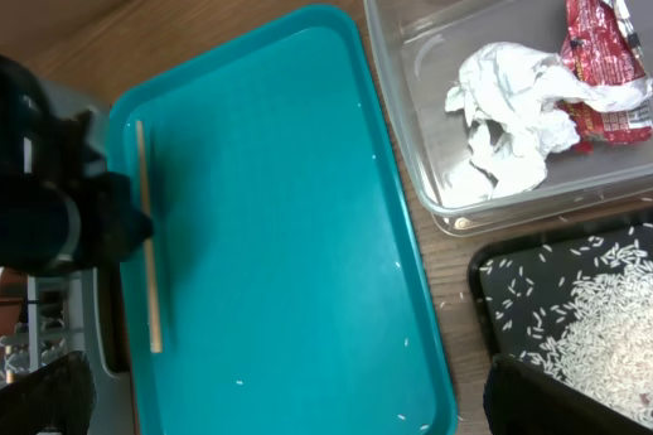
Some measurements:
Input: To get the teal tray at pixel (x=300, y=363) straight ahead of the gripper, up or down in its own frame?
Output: down
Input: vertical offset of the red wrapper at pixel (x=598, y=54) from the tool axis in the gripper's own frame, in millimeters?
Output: 62 millimeters up
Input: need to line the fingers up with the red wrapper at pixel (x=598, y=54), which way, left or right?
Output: right
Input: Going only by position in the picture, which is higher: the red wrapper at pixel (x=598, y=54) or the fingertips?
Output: the red wrapper at pixel (x=598, y=54)
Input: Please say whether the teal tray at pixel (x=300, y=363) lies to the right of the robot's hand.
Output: yes
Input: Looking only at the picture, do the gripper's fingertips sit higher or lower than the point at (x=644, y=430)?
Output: higher
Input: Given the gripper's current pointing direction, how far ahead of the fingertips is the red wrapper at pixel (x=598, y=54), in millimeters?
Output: around 232 millimeters
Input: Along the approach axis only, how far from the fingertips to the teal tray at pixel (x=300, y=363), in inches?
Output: around 8.3 inches
